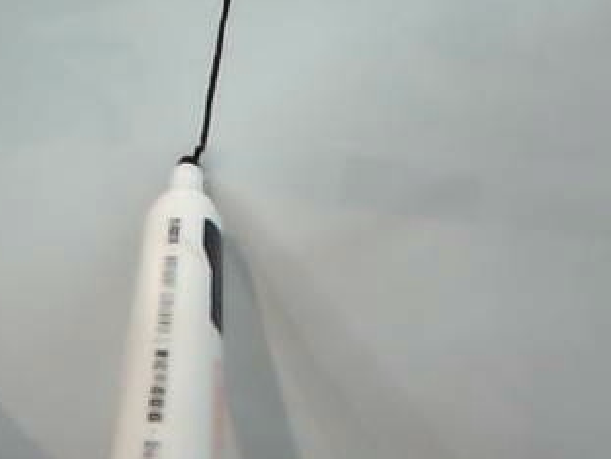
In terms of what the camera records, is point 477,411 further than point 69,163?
No

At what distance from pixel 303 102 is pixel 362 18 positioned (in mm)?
22

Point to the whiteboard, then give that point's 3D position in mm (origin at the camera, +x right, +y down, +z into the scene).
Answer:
(574, 219), at (40, -2, 136)

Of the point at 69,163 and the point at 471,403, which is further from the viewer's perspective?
the point at 69,163

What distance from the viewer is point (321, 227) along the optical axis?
17.4 centimetres

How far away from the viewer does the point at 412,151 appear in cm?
15.2

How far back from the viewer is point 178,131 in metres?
0.195

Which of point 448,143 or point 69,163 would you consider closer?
point 448,143

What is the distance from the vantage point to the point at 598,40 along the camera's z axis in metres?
0.125

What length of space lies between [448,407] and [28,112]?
0.463 ft

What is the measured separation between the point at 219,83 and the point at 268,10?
2.2cm

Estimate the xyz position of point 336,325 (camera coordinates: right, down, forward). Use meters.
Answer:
(0.006, 0.019, 0.180)

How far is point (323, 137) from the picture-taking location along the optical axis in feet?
0.542

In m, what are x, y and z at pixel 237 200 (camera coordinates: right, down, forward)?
(-0.015, -0.006, 0.188)

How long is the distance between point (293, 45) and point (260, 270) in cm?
5.2

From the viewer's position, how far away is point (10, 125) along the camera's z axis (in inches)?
9.81

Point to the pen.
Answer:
(168, 395)

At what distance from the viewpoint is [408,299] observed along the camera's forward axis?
164 mm

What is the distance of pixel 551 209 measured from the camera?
0.454 ft
